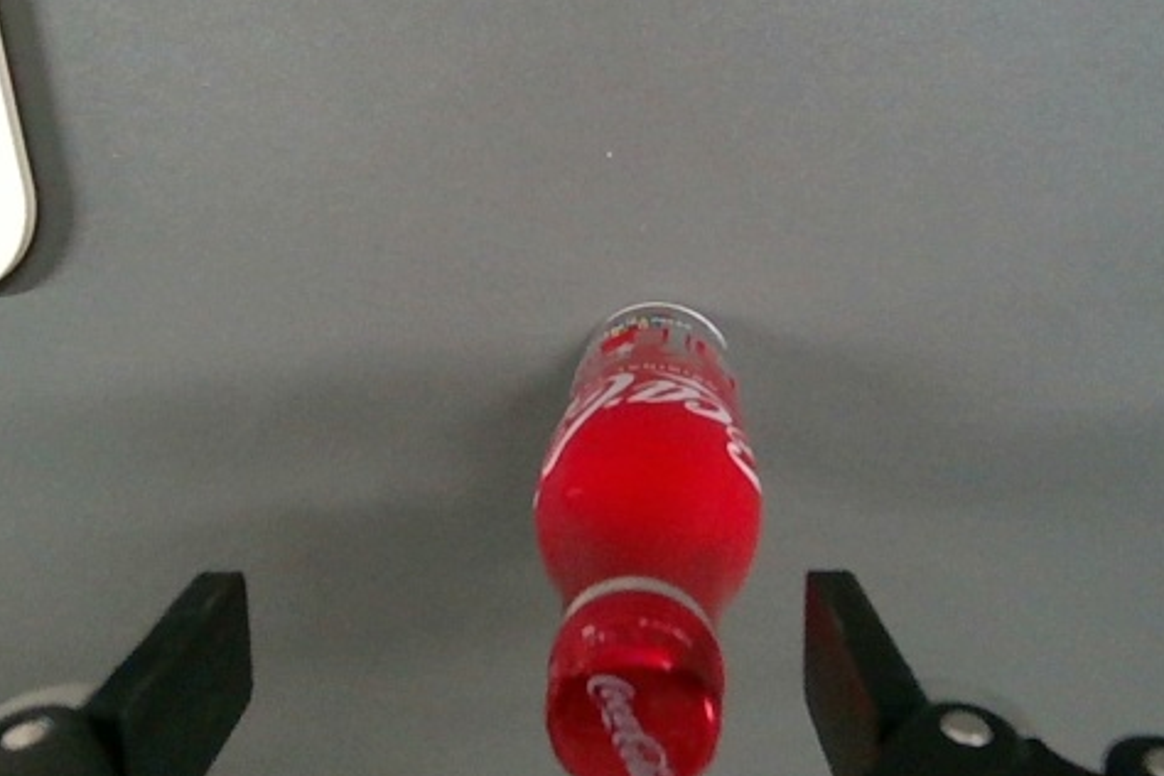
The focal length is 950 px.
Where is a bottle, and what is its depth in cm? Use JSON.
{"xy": [649, 489], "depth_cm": 18.3}
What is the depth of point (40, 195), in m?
0.314
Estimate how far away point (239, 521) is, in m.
0.329
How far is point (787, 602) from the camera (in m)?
0.319
